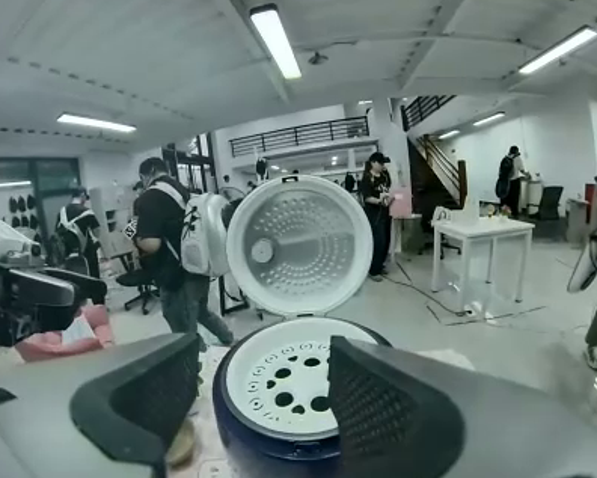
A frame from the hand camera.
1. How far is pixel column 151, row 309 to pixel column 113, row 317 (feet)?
1.7
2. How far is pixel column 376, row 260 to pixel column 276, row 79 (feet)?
8.8
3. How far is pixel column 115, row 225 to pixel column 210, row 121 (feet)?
8.8
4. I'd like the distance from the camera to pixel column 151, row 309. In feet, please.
8.0
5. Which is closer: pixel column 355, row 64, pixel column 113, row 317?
pixel column 113, row 317
